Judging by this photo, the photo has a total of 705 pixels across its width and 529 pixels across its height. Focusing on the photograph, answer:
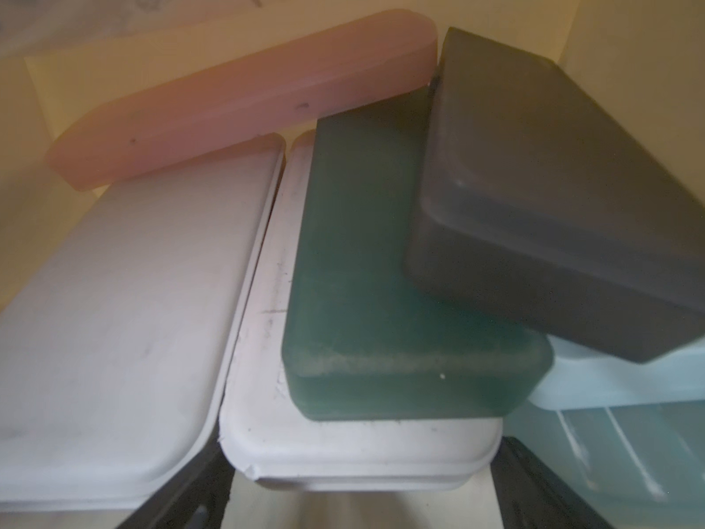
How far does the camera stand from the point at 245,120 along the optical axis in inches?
5.45

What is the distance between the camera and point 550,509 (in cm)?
6.2

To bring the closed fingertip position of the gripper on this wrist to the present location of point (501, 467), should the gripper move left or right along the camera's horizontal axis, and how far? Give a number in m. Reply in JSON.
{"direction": "right", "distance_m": 0.041}

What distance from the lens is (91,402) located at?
91 millimetres

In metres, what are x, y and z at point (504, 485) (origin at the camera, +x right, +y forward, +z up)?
(0.045, 0.082, -0.060)

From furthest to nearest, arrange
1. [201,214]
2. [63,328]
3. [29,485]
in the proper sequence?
[201,214] > [63,328] > [29,485]

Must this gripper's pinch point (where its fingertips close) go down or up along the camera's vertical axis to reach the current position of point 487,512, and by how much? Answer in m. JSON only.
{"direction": "down", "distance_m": 0.046}

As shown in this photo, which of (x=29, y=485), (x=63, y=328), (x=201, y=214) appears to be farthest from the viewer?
(x=201, y=214)

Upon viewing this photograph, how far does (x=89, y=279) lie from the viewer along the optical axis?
12.3 cm

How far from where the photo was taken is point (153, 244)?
13.0 cm

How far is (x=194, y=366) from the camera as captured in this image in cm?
9.3

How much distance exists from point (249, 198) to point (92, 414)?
0.092 metres

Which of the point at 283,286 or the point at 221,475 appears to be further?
the point at 283,286

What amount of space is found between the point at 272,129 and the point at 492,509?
0.611ft

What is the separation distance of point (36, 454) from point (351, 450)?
0.089 metres

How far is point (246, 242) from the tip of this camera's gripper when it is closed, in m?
0.085

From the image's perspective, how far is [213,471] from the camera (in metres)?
0.080

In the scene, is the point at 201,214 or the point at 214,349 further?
the point at 201,214

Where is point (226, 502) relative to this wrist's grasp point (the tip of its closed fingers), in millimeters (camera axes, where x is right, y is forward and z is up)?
(-42, -5, -12)

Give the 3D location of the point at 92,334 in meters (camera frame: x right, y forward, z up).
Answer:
(-0.091, 0.106, -0.023)

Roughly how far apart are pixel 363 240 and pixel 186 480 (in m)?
0.075

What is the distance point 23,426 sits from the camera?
0.089 metres

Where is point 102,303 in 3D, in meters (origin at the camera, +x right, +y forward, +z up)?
(-0.093, 0.114, -0.014)

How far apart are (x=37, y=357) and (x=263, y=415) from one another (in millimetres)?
85

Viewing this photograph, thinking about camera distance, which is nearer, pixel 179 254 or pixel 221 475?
pixel 221 475

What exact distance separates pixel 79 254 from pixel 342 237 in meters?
0.122

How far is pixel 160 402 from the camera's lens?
0.289ft
